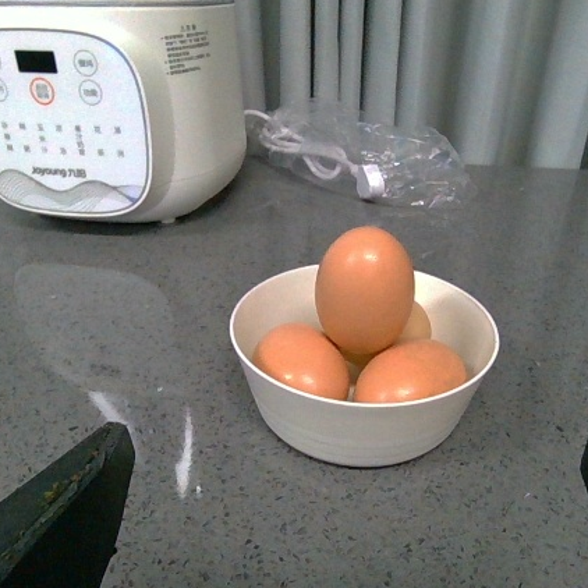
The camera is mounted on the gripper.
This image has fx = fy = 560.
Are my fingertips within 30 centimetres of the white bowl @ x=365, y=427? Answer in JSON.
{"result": true}
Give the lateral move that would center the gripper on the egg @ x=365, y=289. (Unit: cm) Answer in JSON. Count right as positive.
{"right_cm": 1.7}
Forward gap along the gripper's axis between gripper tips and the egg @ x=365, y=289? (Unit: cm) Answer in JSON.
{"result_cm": 12.8}
